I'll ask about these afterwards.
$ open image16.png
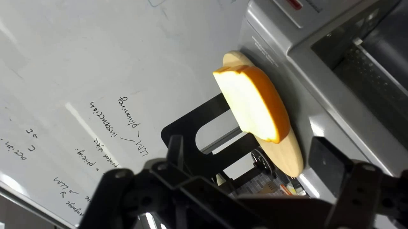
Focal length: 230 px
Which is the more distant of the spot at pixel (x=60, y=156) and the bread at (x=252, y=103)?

The spot at pixel (x=60, y=156)

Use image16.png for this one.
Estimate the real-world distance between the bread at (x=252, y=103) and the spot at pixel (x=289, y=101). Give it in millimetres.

About 46 mm

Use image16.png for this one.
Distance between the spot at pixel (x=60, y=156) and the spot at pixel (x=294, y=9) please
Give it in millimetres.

About 1041 mm

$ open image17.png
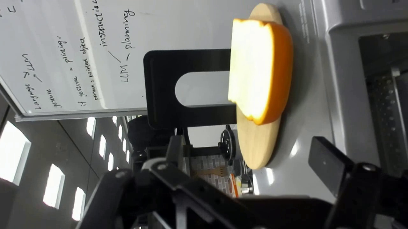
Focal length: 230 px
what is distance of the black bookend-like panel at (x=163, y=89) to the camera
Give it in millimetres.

About 350 mm

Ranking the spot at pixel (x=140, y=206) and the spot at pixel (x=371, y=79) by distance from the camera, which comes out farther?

The spot at pixel (x=371, y=79)

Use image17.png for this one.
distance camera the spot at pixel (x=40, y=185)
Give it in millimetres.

About 3389 mm

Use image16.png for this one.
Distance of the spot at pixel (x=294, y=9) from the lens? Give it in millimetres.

About 245 mm

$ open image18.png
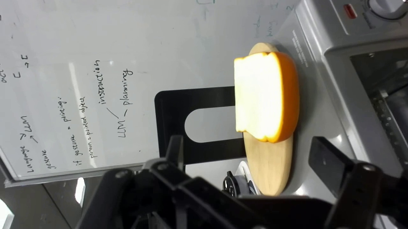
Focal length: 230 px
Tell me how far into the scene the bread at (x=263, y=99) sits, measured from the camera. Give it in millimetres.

About 262 mm

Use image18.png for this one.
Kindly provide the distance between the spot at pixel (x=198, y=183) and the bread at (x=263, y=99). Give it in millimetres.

About 187 mm

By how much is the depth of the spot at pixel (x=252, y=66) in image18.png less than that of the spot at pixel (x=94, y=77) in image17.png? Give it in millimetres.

786 mm

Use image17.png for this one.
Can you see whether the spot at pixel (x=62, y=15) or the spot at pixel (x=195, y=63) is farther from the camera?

The spot at pixel (x=62, y=15)

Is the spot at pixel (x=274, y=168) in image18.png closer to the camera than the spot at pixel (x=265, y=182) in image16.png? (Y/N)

Y

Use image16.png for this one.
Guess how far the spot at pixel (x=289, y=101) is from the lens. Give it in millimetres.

About 282 mm

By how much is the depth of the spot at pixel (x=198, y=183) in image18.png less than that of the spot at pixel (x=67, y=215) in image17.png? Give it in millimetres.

4089 mm

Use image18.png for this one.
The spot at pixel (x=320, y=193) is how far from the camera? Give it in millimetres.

About 244 mm

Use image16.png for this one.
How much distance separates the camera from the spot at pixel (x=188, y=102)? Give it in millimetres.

About 1113 mm

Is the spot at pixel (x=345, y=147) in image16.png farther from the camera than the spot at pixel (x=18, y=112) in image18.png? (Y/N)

N

